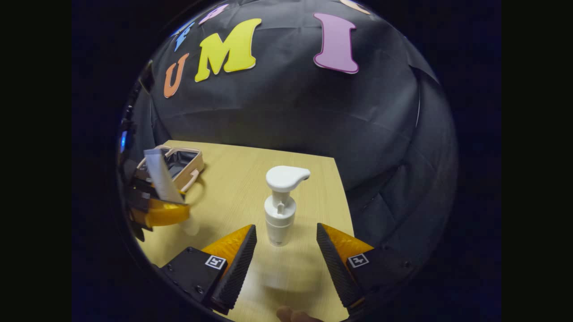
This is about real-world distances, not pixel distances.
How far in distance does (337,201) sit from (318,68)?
1.750 feet

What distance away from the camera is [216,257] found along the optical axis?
0.247ft

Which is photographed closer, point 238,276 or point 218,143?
point 238,276

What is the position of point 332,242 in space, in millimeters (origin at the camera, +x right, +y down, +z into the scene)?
(42, 64, 107)

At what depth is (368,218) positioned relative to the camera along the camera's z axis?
78.3 centimetres

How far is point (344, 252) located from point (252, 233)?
8.9 cm

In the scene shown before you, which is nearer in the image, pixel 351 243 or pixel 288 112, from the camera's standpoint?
pixel 351 243

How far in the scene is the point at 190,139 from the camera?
729 mm

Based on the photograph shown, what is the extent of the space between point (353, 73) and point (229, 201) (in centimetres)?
66.9

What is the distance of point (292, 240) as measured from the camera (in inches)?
11.82

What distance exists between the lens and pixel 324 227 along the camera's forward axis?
13.6cm

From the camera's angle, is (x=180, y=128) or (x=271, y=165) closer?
(x=271, y=165)

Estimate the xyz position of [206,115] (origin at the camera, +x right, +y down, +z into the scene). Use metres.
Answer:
(-0.385, -0.337, 0.605)

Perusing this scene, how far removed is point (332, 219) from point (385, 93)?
0.611 meters

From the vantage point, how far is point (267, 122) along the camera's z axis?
0.594 metres

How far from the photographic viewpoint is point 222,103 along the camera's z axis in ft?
1.838

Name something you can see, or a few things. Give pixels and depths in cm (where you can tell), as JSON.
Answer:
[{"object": "white pump bottle", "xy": [281, 210], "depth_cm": 18.4}, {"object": "tube", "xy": [160, 177]}, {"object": "suitcase", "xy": [179, 163], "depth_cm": 50.3}]

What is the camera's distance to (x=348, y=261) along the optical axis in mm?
71
